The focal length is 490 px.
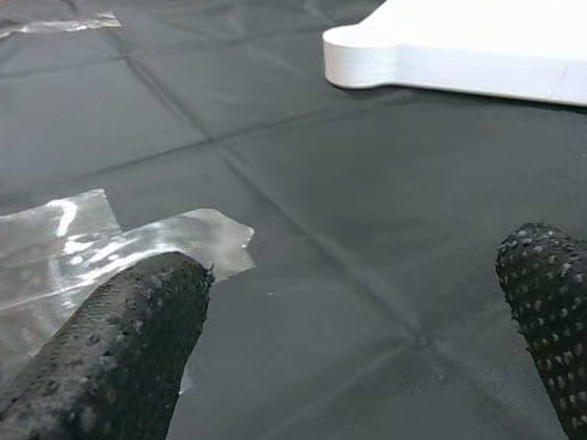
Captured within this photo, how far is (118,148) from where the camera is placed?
28.6cm

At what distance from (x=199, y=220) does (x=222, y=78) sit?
184 mm

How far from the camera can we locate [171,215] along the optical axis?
230mm

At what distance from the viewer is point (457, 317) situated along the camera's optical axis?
17.2 centimetres

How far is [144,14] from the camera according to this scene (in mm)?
553

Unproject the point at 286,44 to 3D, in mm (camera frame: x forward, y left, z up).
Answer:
(448, 6, 162)

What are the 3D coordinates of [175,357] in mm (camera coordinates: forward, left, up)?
(82, 20, -23)

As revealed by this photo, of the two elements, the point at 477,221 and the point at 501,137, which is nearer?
the point at 477,221

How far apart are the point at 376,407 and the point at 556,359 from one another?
81mm

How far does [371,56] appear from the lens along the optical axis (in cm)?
35.4

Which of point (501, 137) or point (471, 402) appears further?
point (501, 137)

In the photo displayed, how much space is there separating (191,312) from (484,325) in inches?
4.69

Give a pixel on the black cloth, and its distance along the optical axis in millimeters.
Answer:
[389, 234], 209 millimeters

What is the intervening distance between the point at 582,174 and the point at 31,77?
0.393 m

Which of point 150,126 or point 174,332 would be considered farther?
point 150,126

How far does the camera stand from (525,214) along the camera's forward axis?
0.217m

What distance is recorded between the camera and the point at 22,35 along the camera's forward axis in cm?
48.9

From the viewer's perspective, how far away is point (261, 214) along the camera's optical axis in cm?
22.7
